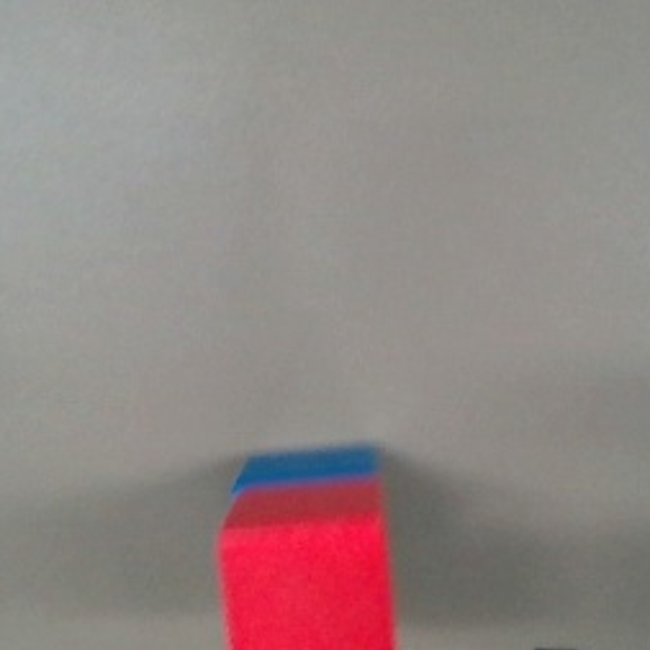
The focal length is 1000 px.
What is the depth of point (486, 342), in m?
0.376
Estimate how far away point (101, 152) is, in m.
0.380
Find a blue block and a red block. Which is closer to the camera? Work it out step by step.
Blue block: at (340, 461), depth ≈ 36.4 cm
Red block: at (299, 545), depth ≈ 29.2 cm
Comparison: 29.2 < 36.4
Closer to the camera: red block
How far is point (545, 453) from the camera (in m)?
0.378
